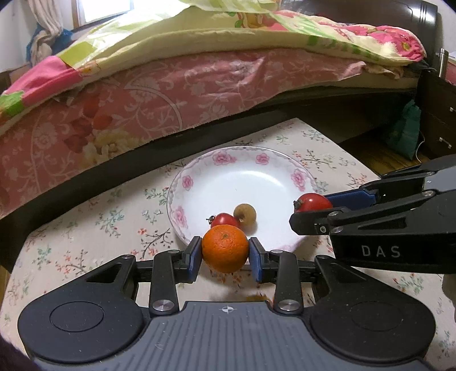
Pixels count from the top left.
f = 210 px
Q: Tell me which of the pink cover near (151, 101) and the small red tomato near (319, 202) sits nearer to the lens.
A: small red tomato
Q: Do you know how wide the small brown fruit near (244, 211) is? Answer in millimeters. Number only.
A: 21
Q: Need depth of the small brown fruit near (244, 211) from the camera. Answer in millimeters. Number only.
A: 226
